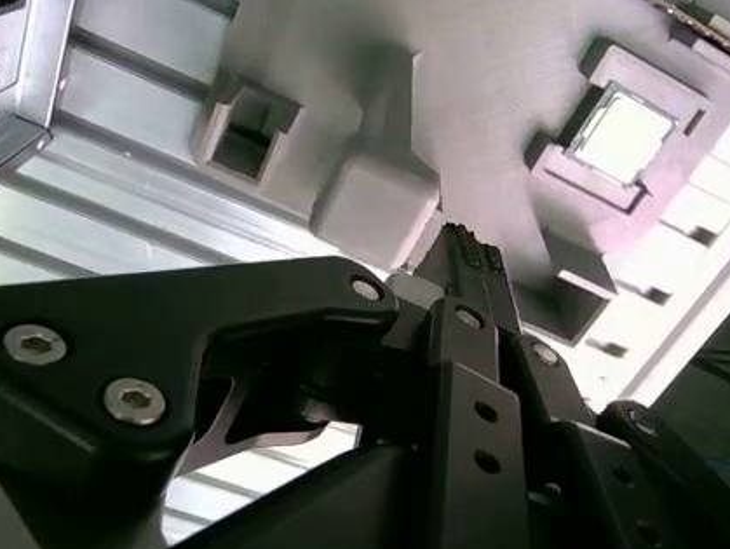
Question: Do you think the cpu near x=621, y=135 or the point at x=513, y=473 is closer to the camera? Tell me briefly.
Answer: The closer one is the point at x=513, y=473.

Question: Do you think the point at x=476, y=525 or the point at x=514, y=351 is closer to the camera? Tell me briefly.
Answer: The closer one is the point at x=476, y=525.

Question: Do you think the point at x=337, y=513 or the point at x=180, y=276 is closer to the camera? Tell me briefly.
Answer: The closer one is the point at x=337, y=513.

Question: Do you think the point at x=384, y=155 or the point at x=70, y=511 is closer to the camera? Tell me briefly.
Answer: The closer one is the point at x=70, y=511.

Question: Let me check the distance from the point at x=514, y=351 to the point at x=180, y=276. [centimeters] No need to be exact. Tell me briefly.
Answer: About 6 cm, straight-line.

